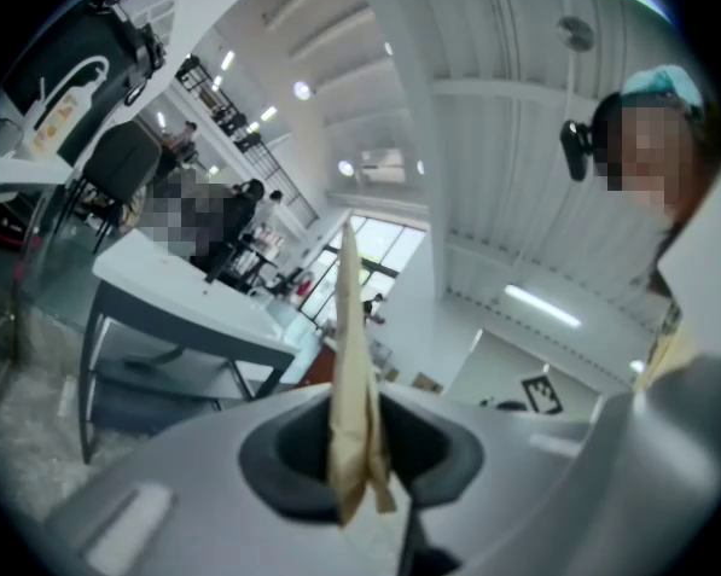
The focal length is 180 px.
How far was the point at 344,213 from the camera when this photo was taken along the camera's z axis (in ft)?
21.702

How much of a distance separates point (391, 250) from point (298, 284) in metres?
3.045

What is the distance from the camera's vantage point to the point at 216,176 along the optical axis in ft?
14.567

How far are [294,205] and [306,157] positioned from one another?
1837 millimetres

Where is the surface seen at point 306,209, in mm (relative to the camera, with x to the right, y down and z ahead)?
(-2102, -3070, 6618)

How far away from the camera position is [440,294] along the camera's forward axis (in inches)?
148.06

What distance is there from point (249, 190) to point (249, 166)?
5058mm

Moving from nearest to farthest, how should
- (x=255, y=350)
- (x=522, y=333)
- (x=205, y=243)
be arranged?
(x=255, y=350) < (x=205, y=243) < (x=522, y=333)

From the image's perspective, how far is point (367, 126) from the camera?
450.1 centimetres

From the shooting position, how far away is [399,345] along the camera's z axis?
3.819m

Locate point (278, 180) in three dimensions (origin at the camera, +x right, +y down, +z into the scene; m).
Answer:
(-2.796, -3.713, 5.428)

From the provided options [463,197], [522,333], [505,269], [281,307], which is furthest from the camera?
[281,307]

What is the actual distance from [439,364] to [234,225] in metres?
3.909

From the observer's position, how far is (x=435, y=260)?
2.868m

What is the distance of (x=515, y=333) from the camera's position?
118.61 inches

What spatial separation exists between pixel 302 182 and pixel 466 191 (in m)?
6.136

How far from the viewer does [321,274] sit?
19.475 feet

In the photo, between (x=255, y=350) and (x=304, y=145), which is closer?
(x=255, y=350)

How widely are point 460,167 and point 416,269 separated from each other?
3.127 metres

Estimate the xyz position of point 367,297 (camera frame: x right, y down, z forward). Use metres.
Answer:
(0.201, 0.267, 4.991)

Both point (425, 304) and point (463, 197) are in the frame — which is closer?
point (463, 197)

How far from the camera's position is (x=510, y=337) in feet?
9.928

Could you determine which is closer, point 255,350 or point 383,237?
point 255,350
